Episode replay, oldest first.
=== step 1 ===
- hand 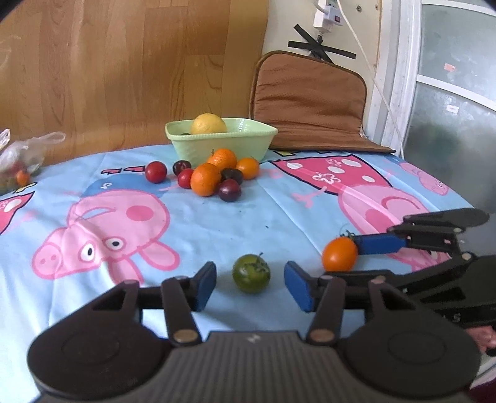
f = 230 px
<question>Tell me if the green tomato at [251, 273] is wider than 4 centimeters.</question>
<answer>no</answer>
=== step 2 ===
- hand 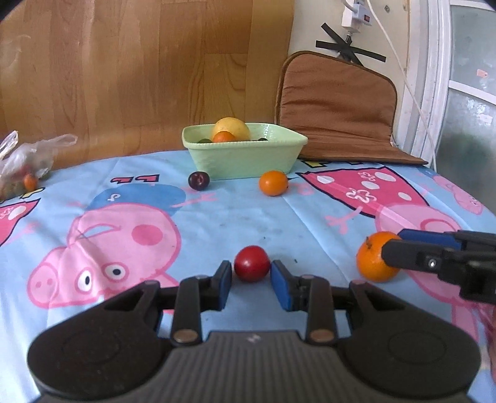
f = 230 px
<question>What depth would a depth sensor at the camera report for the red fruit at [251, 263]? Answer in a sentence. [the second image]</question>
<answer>Seen from the camera, the red fruit at [251, 263] lies at a depth of 15.1 centimeters.</answer>
